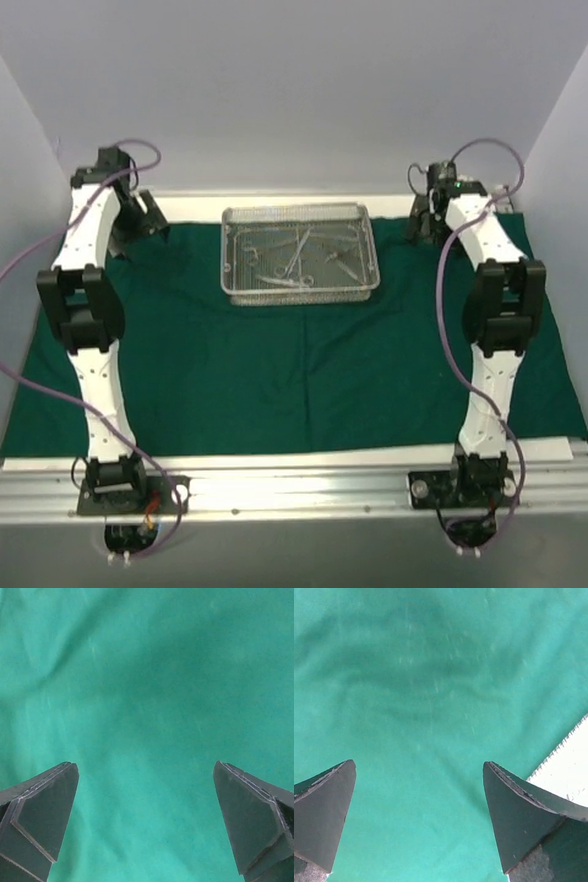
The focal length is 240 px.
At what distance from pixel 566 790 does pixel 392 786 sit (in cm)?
22.1

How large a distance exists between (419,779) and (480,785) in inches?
2.94

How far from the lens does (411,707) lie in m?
0.223

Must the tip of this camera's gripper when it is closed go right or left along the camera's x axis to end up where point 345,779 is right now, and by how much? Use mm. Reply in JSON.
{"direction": "left", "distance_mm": 39}

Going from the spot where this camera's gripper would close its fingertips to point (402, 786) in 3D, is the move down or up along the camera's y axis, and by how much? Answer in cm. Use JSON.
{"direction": "down", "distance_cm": 4.0}

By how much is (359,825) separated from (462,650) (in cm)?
23.8

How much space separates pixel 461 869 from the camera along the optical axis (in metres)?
0.386

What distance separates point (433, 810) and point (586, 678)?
0.219 m

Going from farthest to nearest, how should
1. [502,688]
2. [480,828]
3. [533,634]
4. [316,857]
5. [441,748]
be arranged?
1. [480,828]
2. [441,748]
3. [502,688]
4. [533,634]
5. [316,857]

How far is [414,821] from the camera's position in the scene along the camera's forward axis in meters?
0.306

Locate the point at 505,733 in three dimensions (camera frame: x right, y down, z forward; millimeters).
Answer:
(67, -1, 256)

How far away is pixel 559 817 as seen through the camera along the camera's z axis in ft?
0.220

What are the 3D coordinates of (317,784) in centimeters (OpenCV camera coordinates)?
(-5.2, 2.1, 9.9)

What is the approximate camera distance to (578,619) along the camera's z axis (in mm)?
205

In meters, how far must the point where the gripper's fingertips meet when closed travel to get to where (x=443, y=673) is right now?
0.096

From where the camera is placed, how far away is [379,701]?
0.702 ft

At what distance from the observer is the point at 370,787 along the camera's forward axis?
0.869 ft

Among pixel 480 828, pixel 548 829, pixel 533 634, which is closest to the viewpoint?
pixel 548 829

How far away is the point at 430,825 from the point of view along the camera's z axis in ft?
1.034

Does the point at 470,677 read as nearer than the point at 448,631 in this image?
No

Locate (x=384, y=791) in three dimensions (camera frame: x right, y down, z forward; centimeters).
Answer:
(-6.4, 6.5, 27.2)

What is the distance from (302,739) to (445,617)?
0.553 ft

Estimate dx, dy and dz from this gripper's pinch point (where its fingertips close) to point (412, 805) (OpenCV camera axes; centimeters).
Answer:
(-2.2, 6.7, 14.2)

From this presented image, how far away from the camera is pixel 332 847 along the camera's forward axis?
4.39 inches

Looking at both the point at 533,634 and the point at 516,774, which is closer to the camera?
the point at 533,634

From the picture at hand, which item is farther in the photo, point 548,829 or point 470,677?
point 470,677

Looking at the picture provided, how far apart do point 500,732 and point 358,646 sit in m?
0.159
